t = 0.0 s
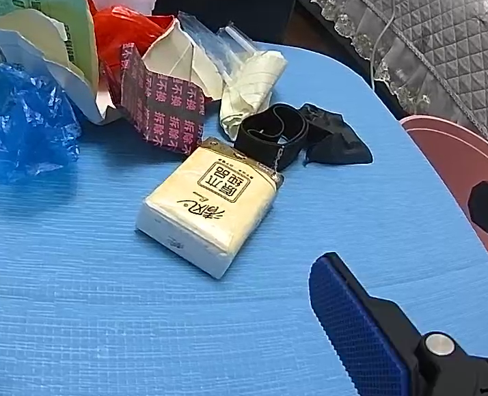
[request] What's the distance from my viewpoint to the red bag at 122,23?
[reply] 265 mm
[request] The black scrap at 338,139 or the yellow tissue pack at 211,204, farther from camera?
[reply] The black scrap
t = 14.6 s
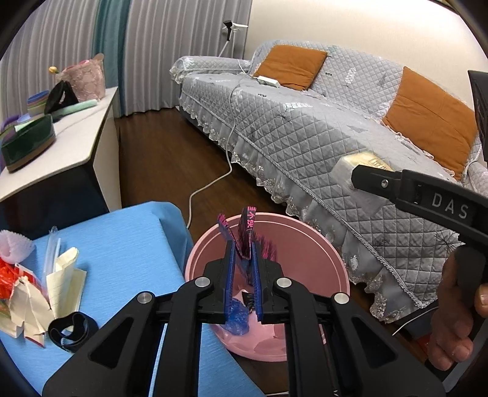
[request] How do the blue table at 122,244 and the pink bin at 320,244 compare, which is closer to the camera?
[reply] The blue table
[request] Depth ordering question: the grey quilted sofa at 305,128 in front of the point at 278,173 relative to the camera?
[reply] Yes
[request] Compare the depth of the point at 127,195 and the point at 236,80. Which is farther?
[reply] The point at 236,80
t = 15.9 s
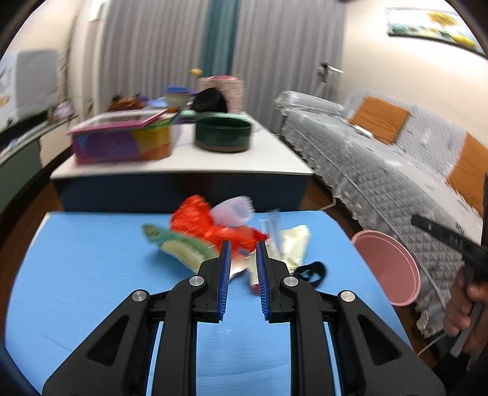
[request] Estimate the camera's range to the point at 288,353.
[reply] 170 mm
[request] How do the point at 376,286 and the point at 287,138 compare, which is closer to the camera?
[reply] The point at 376,286
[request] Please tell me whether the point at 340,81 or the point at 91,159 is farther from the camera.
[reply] The point at 340,81
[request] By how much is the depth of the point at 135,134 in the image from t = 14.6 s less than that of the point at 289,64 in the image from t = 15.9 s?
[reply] 525 mm
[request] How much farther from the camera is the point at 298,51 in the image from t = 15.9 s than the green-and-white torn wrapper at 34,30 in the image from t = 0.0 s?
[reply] 1444 mm
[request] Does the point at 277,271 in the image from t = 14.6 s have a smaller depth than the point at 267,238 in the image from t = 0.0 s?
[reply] Yes
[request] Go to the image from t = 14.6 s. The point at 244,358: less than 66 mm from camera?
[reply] No
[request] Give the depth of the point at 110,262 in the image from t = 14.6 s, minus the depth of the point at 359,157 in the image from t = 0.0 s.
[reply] -137 mm
